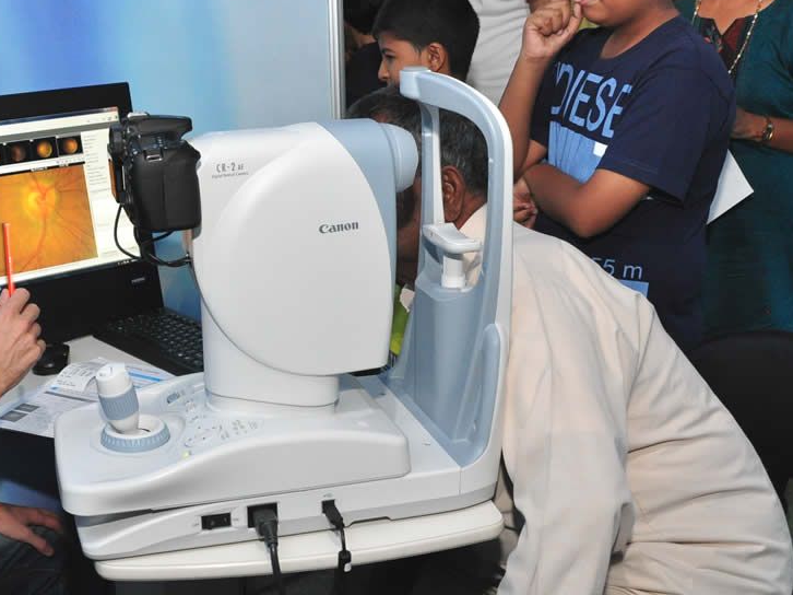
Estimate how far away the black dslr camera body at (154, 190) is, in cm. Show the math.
Opposite edges: (157, 115), (160, 265)
Physical span ≈ 15.6 cm
Apparent span = √((160 - 157)² + (265 - 115)²) = 150 px
Focal length ≈ 1050 px
Distance = focal length × physical span / apparent span = 1050 × 15.6 / 150 = 109.2 cm
